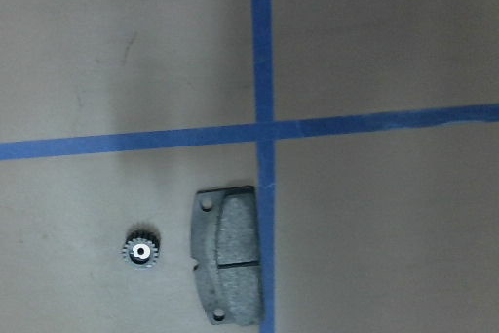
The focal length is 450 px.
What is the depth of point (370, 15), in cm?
23.0
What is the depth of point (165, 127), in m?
0.25
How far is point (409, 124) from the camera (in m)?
0.25
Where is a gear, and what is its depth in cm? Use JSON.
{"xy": [140, 250], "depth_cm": 27.1}
